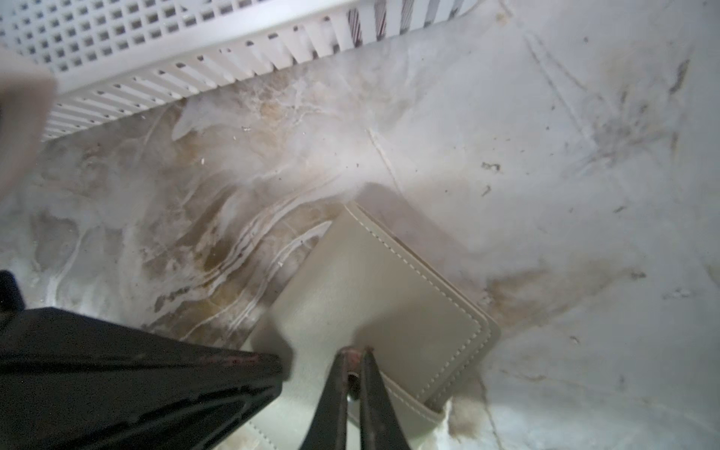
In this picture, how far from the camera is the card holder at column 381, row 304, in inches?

It's 3.9 in away.

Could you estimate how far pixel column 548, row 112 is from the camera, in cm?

Maybe 10.1 cm.

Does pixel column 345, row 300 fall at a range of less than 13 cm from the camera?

yes

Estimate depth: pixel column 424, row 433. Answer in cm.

Approximately 9.8 cm.

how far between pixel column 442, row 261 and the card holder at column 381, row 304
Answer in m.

They're about 0.033 m apart.

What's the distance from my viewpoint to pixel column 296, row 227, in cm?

It's about 12.0 cm away.

